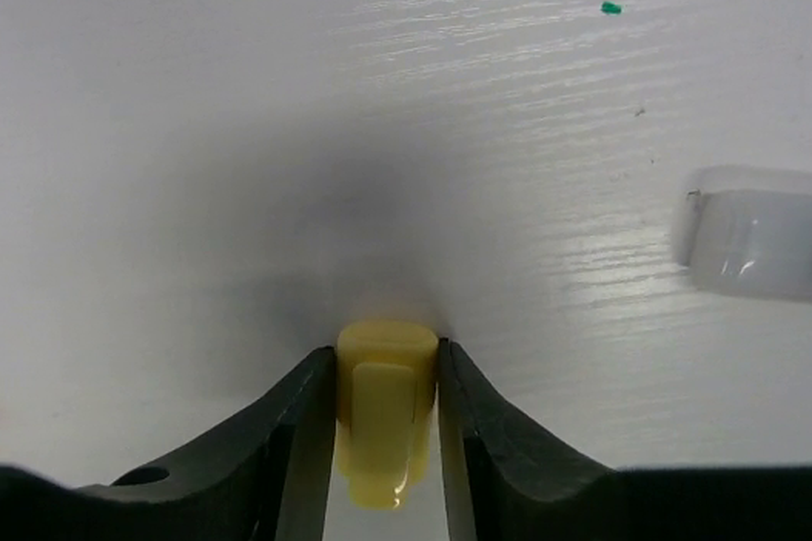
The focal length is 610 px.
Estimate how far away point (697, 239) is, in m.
0.14
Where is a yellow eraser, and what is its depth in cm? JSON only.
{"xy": [385, 359], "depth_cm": 13.3}
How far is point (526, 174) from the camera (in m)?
0.13
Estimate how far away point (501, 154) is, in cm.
13.1
